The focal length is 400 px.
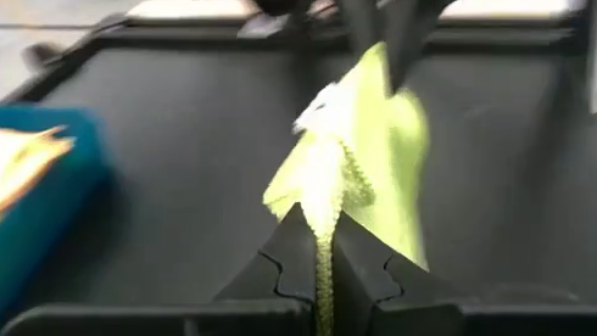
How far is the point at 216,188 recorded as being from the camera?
0.400m

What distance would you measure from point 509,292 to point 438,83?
278 mm

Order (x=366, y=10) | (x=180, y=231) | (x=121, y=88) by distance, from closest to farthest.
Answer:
(x=366, y=10) < (x=180, y=231) < (x=121, y=88)

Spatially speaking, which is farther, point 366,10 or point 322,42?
point 322,42

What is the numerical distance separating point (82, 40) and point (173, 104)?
283 millimetres

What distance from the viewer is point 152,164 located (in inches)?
17.13

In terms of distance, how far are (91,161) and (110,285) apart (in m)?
0.141

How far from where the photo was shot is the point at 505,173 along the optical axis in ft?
1.233

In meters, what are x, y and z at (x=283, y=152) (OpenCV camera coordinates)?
(-0.017, -0.017, 0.429)

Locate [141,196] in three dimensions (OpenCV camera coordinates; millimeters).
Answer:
(-163, 30, 402)

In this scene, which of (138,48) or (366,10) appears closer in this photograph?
(366,10)

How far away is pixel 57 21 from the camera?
10.227 feet

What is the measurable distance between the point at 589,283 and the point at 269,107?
0.351 metres

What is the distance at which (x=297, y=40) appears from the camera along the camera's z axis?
59.3cm

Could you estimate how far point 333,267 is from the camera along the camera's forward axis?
85 millimetres

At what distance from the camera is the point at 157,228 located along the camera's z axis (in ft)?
1.213

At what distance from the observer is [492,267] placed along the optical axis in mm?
310

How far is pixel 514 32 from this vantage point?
1.744ft

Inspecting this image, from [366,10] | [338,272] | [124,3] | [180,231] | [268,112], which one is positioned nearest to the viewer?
[338,272]

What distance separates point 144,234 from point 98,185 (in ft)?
0.328

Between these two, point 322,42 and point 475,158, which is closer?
point 475,158

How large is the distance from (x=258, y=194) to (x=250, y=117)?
12.8 centimetres

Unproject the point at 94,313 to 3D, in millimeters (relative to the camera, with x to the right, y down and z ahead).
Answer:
(-18, 13, 35)
